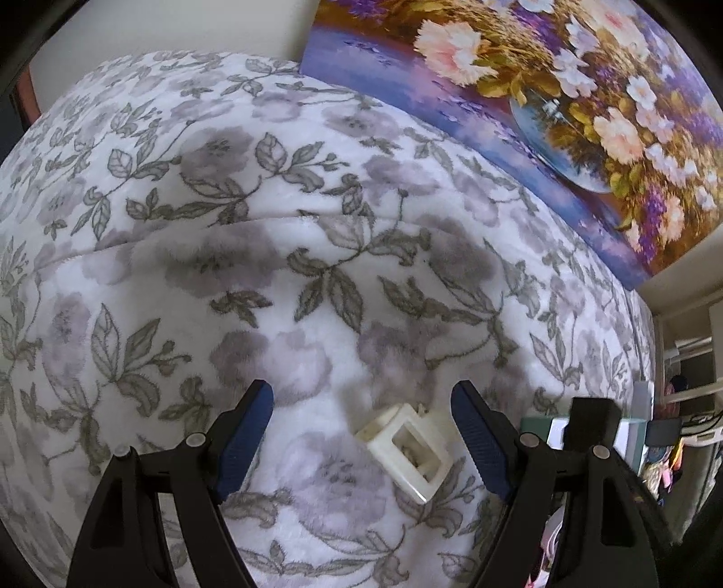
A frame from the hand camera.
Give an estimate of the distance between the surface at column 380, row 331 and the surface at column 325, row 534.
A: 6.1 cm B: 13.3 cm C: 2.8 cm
B

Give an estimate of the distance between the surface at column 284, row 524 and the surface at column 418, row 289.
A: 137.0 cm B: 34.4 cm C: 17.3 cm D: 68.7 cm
C

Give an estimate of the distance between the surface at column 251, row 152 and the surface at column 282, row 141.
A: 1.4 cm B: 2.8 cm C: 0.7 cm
B

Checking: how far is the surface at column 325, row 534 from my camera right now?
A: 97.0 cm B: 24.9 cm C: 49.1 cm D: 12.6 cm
D

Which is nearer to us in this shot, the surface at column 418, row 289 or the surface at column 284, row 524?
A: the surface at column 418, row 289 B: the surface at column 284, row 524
B

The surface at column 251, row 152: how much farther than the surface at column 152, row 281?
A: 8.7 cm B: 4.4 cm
B

